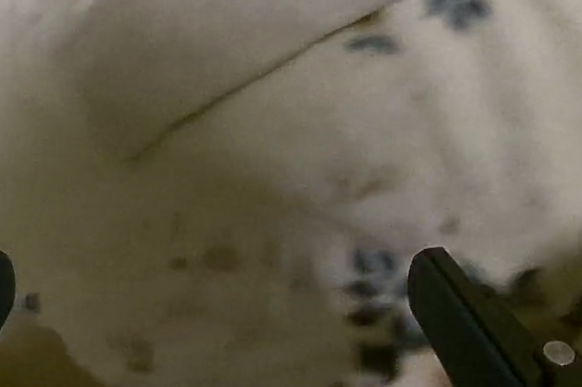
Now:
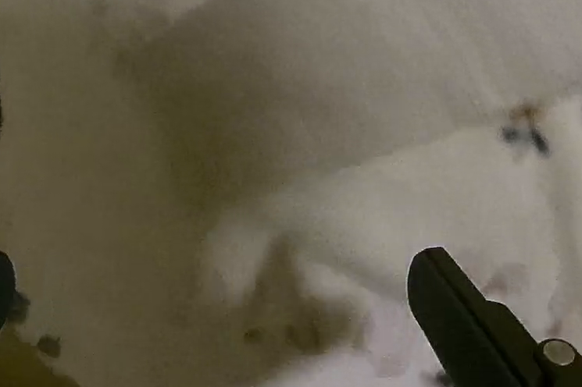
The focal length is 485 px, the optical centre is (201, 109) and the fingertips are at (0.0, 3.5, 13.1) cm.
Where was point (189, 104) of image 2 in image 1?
[102, 79]
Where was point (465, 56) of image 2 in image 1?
out of view
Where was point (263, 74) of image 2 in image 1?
[145, 41]
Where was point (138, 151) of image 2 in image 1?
[74, 126]
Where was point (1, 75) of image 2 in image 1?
out of view
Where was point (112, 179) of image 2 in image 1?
[59, 153]
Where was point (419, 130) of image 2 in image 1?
[275, 56]
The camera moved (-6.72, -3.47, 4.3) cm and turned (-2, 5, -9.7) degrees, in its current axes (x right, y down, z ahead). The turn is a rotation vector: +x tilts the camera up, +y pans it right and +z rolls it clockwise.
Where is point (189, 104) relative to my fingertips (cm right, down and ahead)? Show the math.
In image 1: (102, 79)
Lens distortion: small
Without the rotation = (102, 79) rotated by (2, -5, 9.7) degrees = (65, 41)
Disparity in x = 65 − 189 = -124 px
Pixels from centre = 65 − 201 = -136 px
Depth = (focal length × move right − pixels from centre × move ahead) ÷ disparity = (485 × (-6.72) − (-136) × 4.3) ÷ (-124) = (-3259.2 − (-584.8)) ÷ (-124) = -2674.4 ÷ (-124) = 21.6 cm
Right of the camera = (x − centre x) × depth ÷ focal length = (189 − 201) × 21.6 ÷ 485 = -0.5 cm
Down from the camera = (y − centre y) × depth ÷ focal length = (104 − 109) × 21.6 ÷ 485 = -0.2 cm
From the fingertips = (right, down, depth) − fingertips = (-0.5, -0.2, 21.6) − (0.0, 3.5, 13.1) = (-0.5, -3.7, 8.5) cm
Between the fingers? no
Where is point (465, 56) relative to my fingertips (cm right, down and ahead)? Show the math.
In image 1: out of view, so can't triangulate
Depth by eye ≈ 16.7 cm
Right of the camera ≈ 10.2 cm
Down from the camera ≈ -2.0 cm
From the fingertips = (right, down, depth) − fingertips = (10.2, -2.0, 16.7) − (0.0, 3.5, 13.1) = (10.2, -5.5, 3.6) cm
Between the fingers? no
